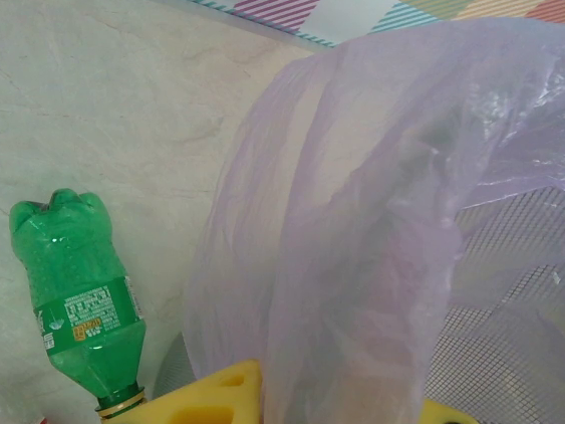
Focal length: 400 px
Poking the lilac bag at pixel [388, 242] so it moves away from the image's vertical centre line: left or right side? Left.
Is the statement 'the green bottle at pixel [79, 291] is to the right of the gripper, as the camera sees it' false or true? False.
